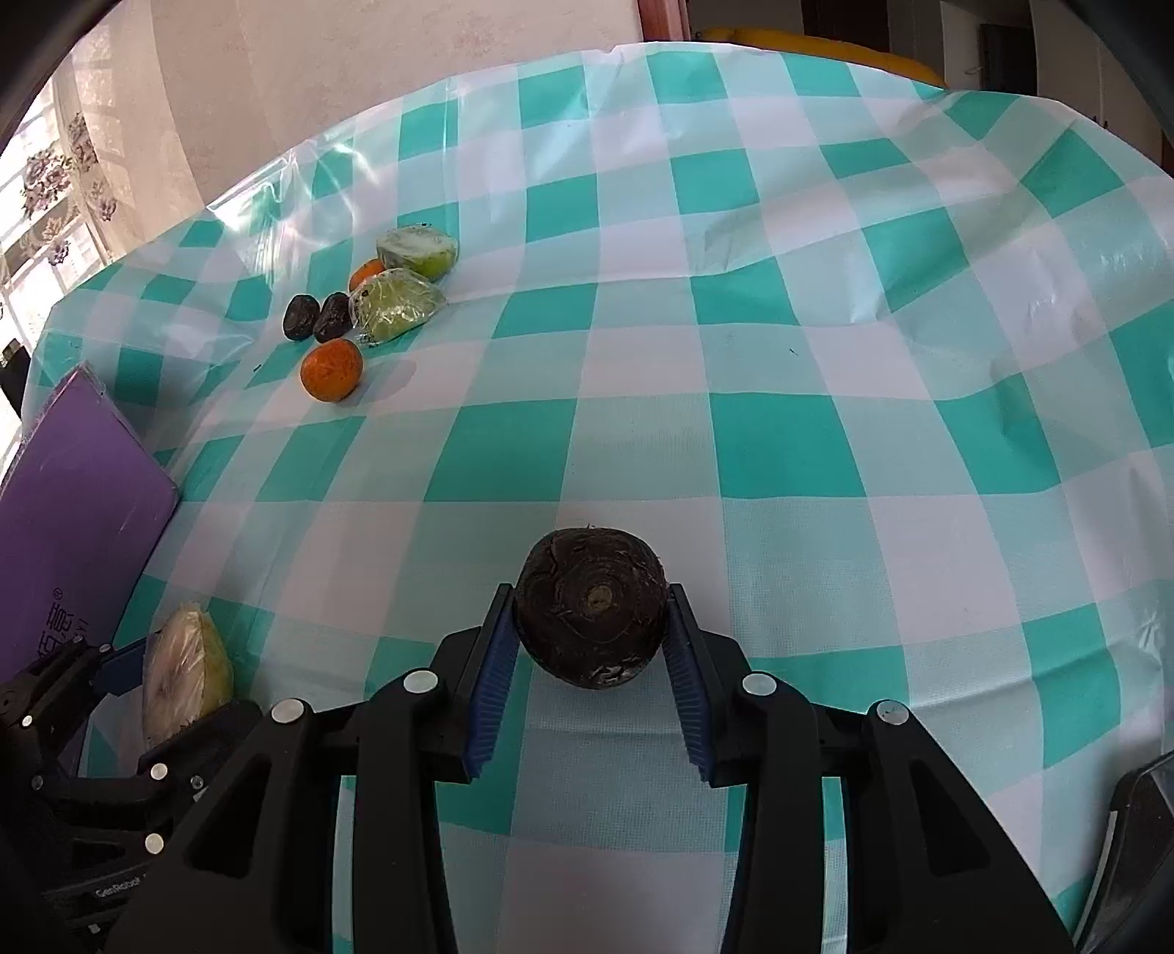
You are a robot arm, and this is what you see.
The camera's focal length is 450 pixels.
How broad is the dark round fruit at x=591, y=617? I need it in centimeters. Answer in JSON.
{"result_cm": 3.8}

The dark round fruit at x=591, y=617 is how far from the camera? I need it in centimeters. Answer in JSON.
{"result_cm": 10.4}

